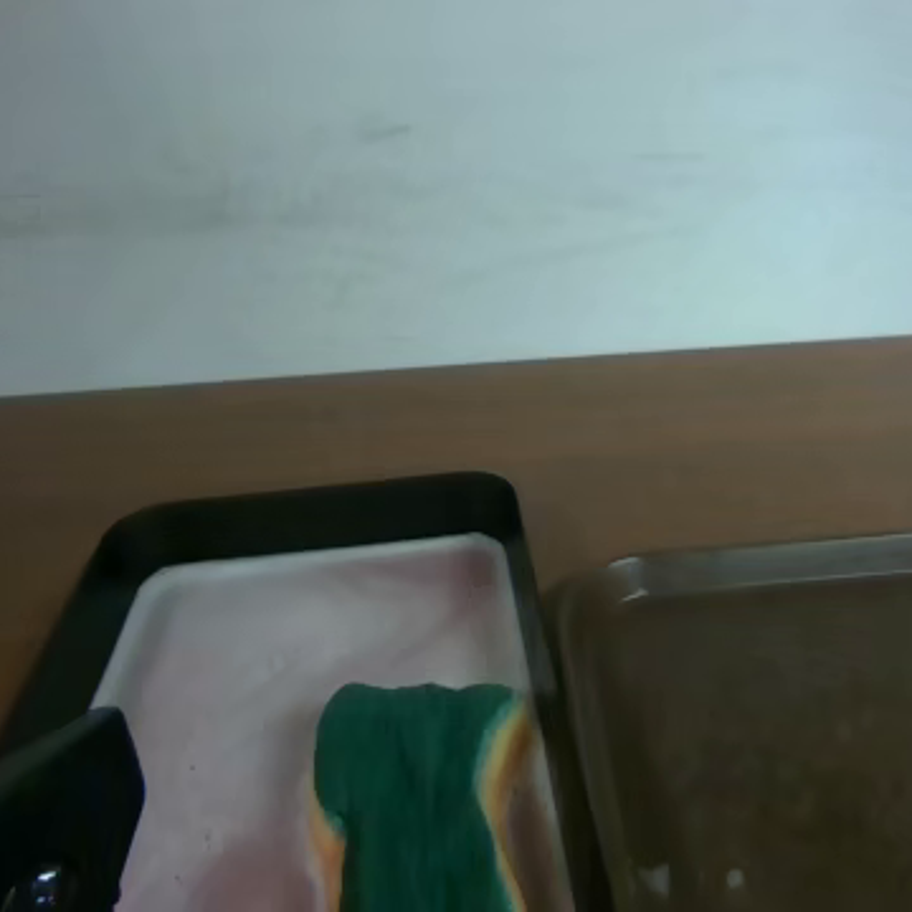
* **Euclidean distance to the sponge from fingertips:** 18.4 centimeters
